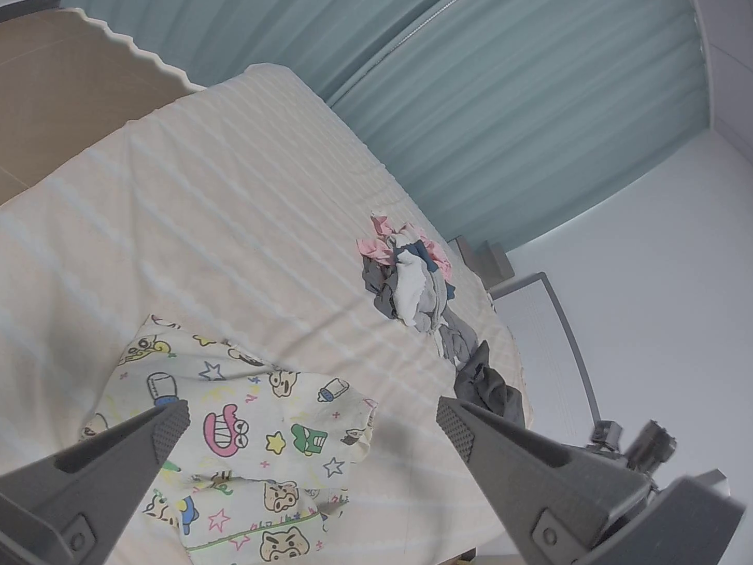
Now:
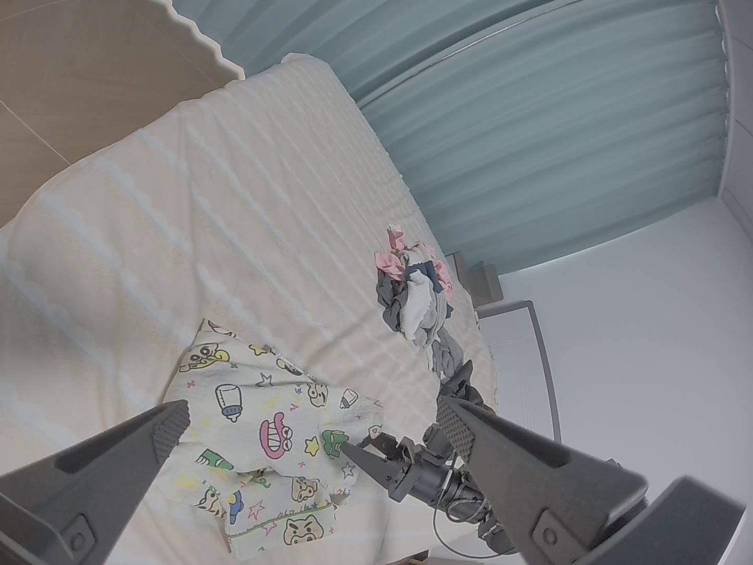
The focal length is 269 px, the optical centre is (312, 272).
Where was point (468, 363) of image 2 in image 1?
[483, 344]
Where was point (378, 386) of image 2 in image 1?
[374, 378]
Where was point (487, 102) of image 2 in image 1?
[457, 76]
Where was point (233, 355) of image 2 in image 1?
[175, 345]
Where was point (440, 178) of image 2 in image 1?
[425, 162]
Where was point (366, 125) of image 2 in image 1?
[337, 120]
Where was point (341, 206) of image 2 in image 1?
[311, 196]
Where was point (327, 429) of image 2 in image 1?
[298, 423]
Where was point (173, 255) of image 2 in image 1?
[115, 254]
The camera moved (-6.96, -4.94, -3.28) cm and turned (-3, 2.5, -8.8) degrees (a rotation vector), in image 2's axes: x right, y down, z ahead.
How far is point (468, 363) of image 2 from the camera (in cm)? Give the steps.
Match in image 1: (483, 344)
Lens distortion: too large to triangulate
Estimated depth ≈ 87.0 cm
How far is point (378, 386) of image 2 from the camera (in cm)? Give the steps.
Match in image 1: (374, 378)
Lens distortion: small
Without the rotation = (374, 378) rotated by (3, -2.5, 8.8) degrees = (345, 368)
Disparity in x = 345 − 378 = -33 px
Pixels from centre = 345 − 312 = 33 px
Depth = (focal length × move right − pixels from centre × move ahead) ÷ disparity = (269 × (-6.96) − 33 × (-3.28)) ÷ (-33) = (-1872.24 − (-108.24)) ÷ (-33) = -1764 ÷ (-33) = 53.5 cm
